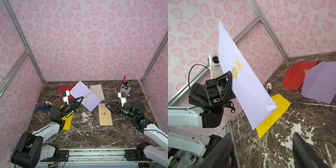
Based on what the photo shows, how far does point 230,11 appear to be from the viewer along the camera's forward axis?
27.09 inches

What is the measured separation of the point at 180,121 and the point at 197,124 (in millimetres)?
58

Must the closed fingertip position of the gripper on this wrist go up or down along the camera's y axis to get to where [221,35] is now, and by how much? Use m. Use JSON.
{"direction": "up", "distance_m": 0.159}

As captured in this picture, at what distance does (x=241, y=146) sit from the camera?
505mm

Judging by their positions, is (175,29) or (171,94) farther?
(171,94)

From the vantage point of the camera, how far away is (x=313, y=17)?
0.464 metres

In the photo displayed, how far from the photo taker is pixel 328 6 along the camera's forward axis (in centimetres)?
38.5

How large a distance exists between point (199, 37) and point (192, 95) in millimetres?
487

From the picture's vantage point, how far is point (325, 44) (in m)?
0.509

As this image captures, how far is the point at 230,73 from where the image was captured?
0.742ft

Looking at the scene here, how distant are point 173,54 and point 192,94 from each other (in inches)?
18.60

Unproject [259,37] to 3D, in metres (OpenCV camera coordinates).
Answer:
(0.065, -0.360, 0.779)

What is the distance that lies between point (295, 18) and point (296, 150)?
26.44 inches

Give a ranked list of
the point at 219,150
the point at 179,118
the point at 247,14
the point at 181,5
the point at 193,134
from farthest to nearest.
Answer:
the point at 247,14
the point at 181,5
the point at 193,134
the point at 179,118
the point at 219,150

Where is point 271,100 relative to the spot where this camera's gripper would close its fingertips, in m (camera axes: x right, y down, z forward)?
(0.019, -0.028, 0.044)

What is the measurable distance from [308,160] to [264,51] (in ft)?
2.680

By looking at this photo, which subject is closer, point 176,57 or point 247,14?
point 176,57

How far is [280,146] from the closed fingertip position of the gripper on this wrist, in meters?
0.322

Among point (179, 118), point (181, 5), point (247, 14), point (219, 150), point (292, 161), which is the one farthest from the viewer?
point (247, 14)

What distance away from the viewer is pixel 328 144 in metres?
0.248

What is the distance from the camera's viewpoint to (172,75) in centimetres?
65.1

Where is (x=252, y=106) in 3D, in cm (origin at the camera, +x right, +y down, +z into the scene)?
(0.1, 4.1, 18.4)

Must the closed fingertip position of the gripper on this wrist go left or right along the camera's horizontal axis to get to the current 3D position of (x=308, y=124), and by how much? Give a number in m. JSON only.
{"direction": "right", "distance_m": 0.197}

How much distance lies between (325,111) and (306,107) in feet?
0.245

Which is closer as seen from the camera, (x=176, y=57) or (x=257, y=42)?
(x=176, y=57)

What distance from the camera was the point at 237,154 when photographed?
1.593 ft

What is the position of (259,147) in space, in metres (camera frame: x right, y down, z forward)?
(0.037, 0.263, 0.413)
